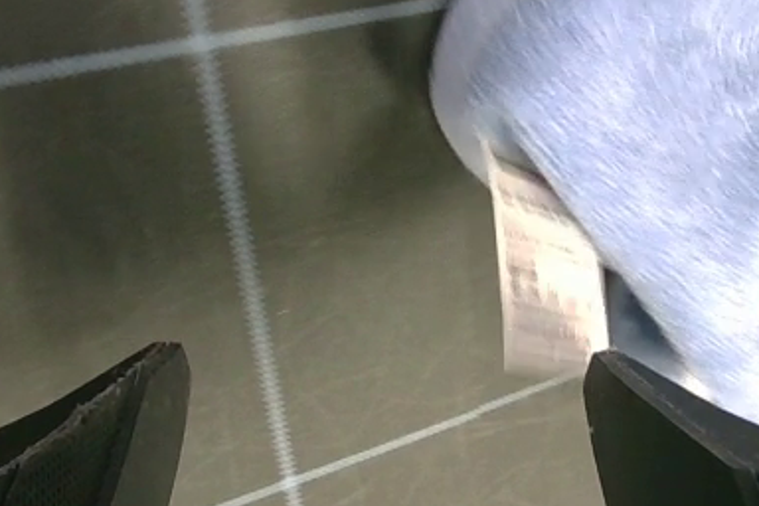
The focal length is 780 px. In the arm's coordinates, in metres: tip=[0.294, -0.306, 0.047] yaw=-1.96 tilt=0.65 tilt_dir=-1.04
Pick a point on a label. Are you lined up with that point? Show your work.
Label: pixel (548, 261)
Going straight down, the gripper lands at: (322, 300)
Error right in the image ≈ 0.042 m
Error up in the image ≈ 0.012 m
Image right, in the arm's axes = (cos(yaw), sin(yaw)) = (cos(-1.96), sin(-1.96)) = (-0.379, -0.925)
Image up, in the arm's axes = (-sin(yaw), cos(yaw)) = (0.925, -0.379)
Move = error right * image right + error up * image up = 0.042 * (-0.379, -0.925) + 0.012 * (0.925, -0.379) = (-0.005, -0.043) m
Target = tip + move = (0.294, -0.306) + (-0.005, -0.043) = (0.289, -0.349) m
Distance to move = sqrt((-0.005)^2 + (-0.043)^2) = 0.043 m
Lined up (within 0.02 m)? 0.043 >= 0.02, so no
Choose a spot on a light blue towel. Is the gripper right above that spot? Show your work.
Light blue towel: pixel (746, 28)
Going straight down, the gripper lands at: (322, 300)
Error right in the image ≈ 0.086 m
Error up in the image ≈ 0.059 m
Image right, in the arm's axes = (cos(yaw), sin(yaw)) = (cos(-1.96), sin(-1.96)) = (-0.379, -0.925)
Image up, in the arm's axes = (-sin(yaw), cos(yaw)) = (0.925, -0.379)
Move = error right * image right + error up * image up = 0.086 * (-0.379, -0.925) + 0.059 * (0.925, -0.379) = (0.022, -0.102) m
Target = tip + move = (0.294, -0.306) + (0.022, -0.102) = (0.316, -0.408) m
Distance to move = sqrt(0.022^2 + (-0.102)^2) = 0.104 m
Lined up (within 0.02 m)? 0.104 >= 0.02, so no
